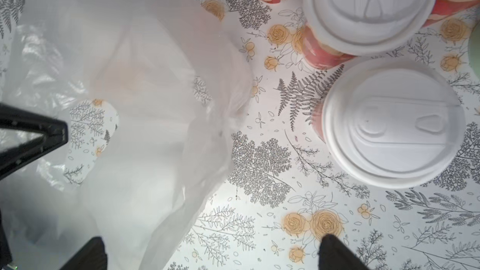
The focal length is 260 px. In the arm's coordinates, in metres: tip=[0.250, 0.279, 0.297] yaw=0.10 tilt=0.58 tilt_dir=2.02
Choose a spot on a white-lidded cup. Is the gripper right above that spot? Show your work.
White-lidded cup: at (388, 116)
Going straight down, the gripper lands at: (254, 158)
Gap right in the image ≈ 0.102 m
Gap up in the image ≈ 0.050 m
Image right, in the arm's axes = (cos(yaw), sin(yaw)) = (cos(0.10), sin(0.10)) = (0.995, 0.100)
Image up, in the arm's axes = (-sin(yaw), cos(yaw)) = (-0.100, 0.995)
Move = gap right · image right + gap up · image up = 0.102 · (0.995, 0.100) + 0.050 · (-0.100, 0.995) = (0.096, 0.060) m
Goal = tip + move = (0.250, 0.279) + (0.096, 0.060) = (0.346, 0.339) m
Length of the move = √(0.096² + 0.060²) = 0.113 m
Lined up (within 0.02 m)? 0.113 ≥ 0.02, so no
